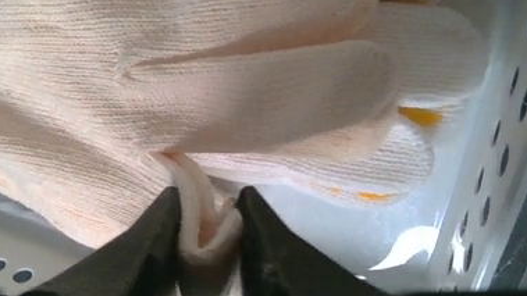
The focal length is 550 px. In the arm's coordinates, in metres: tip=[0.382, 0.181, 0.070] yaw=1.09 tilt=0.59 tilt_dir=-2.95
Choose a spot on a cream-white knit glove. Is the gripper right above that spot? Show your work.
Cream-white knit glove: at (60, 35)
Where the gripper would land: (211, 197)
Offset right in the picture ≈ -0.047 m
Offset up in the picture ≈ 0.040 m
Picture right, in the arm's axes = (cos(yaw), sin(yaw)) = (cos(1.09), sin(1.09)) = (0.462, 0.887)
Picture up, in the arm's axes = (-sin(yaw), cos(yaw)) = (-0.887, 0.462)
Move = offset right · picture right + offset up · picture up = -0.047 · (0.462, 0.887) + 0.040 · (-0.887, 0.462) = (-0.057, -0.023) m
New position = tip + move = (0.382, 0.181) + (-0.057, -0.023) = (0.325, 0.158) m
Length of the move = √((-0.057)² + (-0.023)²) = 0.061 m
Lined up (within 0.02 m)? 0.061 ≥ 0.02, so no
